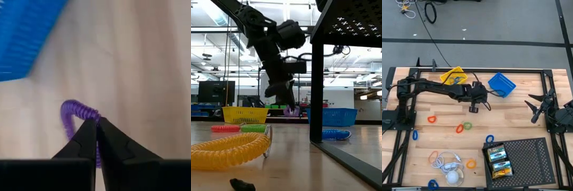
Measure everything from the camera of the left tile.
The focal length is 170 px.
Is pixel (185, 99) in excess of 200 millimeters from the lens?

No.

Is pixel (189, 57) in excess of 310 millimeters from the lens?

No.

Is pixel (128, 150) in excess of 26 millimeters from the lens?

Yes.

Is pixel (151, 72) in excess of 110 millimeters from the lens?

Yes.

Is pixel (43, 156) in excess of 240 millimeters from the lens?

No.

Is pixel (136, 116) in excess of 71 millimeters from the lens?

Yes.

